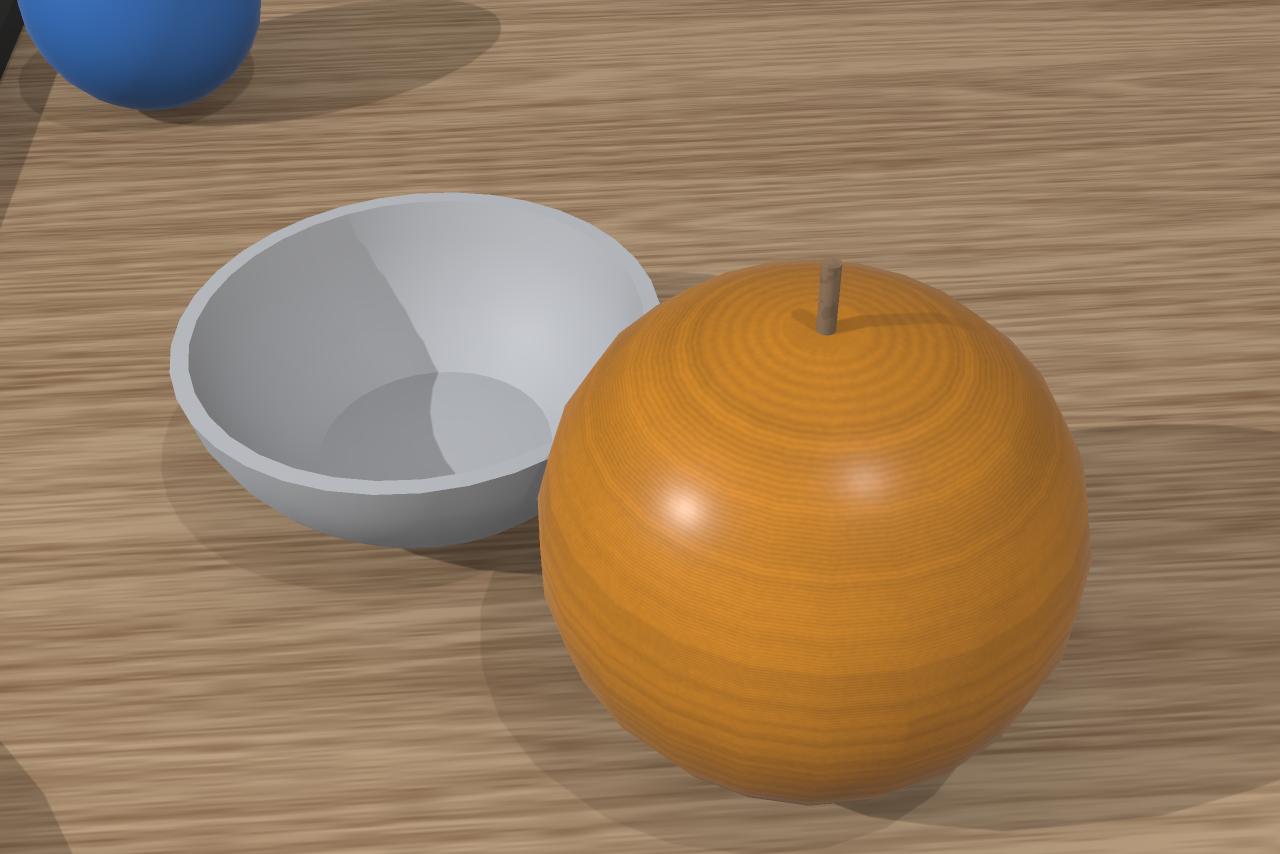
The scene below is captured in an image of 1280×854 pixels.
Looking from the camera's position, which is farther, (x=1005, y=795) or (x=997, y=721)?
(x=1005, y=795)

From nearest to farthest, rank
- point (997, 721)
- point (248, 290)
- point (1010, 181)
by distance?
point (997, 721) → point (248, 290) → point (1010, 181)

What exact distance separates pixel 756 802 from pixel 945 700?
0.048 meters

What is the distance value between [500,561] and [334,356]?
0.186ft

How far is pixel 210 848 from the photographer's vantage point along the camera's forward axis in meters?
0.208

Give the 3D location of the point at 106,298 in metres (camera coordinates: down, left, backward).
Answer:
(-0.027, 0.113, -0.308)

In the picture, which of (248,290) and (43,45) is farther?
(43,45)

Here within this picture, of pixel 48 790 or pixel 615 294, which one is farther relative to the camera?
pixel 615 294

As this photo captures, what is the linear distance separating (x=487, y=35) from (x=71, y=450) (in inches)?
7.01

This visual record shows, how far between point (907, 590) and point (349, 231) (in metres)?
0.148

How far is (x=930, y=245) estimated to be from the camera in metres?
0.318

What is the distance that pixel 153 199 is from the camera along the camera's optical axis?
0.336m

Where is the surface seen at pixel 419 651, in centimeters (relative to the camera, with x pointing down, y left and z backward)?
(3.6, 3.6, -23.5)

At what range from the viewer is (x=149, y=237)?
1.066 ft

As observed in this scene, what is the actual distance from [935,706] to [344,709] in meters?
0.097

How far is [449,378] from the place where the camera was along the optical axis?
280 mm

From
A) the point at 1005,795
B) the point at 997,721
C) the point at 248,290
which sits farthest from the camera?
the point at 248,290

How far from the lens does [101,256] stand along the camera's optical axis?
1.048 feet

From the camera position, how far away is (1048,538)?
178 mm

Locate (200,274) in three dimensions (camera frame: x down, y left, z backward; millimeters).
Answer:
(-33, 95, -314)

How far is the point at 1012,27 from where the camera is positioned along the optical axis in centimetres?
39.4

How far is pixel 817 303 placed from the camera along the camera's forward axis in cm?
18.6
